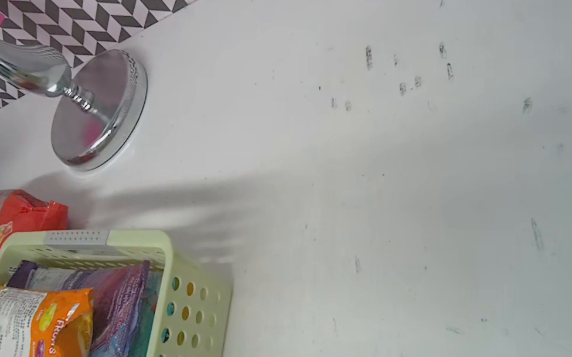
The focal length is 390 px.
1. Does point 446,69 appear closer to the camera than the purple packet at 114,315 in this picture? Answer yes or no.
No.
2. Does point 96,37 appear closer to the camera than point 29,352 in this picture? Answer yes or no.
No.
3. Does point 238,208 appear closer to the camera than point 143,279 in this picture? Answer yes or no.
No.
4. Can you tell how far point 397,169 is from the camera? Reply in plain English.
The z-distance from the camera to point 397,169 is 11.3 inches.
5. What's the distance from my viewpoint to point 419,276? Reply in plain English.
From the viewpoint of this photo, point 419,276 is 10.0 inches away.
